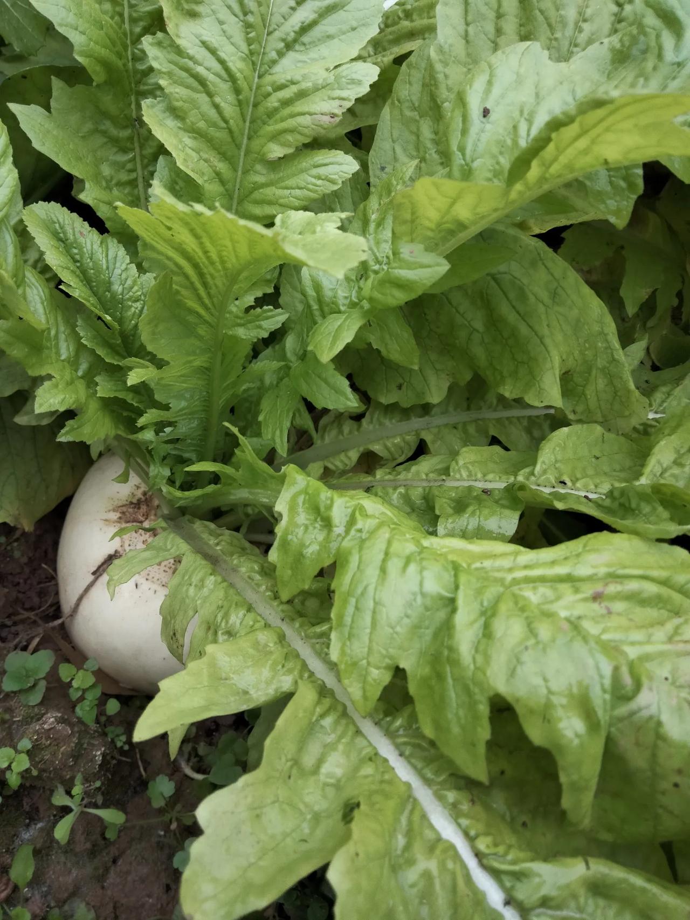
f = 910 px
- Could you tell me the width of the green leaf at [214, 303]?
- Probably around 10.0cm.
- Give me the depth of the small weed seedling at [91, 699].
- The depth is 50.6cm.
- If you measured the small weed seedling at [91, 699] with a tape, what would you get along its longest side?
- 5.9cm or so.
